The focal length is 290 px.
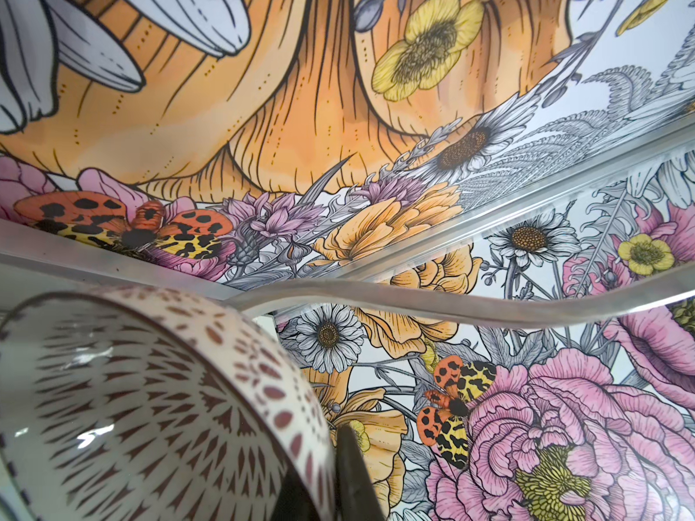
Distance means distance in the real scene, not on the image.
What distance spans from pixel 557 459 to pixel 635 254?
0.307 meters

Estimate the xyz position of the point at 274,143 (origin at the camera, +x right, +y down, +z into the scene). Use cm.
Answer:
(-5.0, -7.2, 19.5)

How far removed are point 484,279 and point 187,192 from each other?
0.455 meters

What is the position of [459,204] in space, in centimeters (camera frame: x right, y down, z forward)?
(16.5, -7.6, 45.7)

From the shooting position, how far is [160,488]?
0.361 feet

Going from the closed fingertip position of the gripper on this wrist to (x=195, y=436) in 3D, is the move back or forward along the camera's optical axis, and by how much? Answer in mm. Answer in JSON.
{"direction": "forward", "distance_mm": 25}

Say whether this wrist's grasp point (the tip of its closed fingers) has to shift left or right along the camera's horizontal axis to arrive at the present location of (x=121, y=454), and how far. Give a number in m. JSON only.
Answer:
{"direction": "left", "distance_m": 0.082}

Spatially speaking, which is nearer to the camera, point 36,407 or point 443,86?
point 36,407

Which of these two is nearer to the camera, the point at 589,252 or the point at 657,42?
the point at 657,42

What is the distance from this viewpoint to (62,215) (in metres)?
0.175

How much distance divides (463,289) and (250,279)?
0.342 metres

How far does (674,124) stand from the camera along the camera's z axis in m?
0.473

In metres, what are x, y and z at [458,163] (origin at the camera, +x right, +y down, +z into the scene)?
(0.118, -0.097, 0.329)

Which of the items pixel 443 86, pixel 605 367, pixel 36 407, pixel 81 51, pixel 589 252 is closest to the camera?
pixel 36 407

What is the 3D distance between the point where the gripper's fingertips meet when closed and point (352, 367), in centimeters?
42.4

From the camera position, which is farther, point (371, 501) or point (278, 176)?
point (278, 176)

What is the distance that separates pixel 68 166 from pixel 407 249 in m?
0.428

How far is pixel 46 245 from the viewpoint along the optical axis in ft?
0.575

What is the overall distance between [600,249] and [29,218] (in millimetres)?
662

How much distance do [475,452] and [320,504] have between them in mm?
487

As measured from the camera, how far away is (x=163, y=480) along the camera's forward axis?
0.111 meters

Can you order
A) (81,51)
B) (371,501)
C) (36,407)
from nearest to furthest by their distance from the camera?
(371,501) < (36,407) < (81,51)

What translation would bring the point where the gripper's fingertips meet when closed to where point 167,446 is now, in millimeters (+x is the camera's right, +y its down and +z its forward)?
(-68, 18, 23)

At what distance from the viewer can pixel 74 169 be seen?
152mm

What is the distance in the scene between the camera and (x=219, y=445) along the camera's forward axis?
116 millimetres

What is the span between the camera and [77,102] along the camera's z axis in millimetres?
125

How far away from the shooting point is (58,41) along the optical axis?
10.5 centimetres
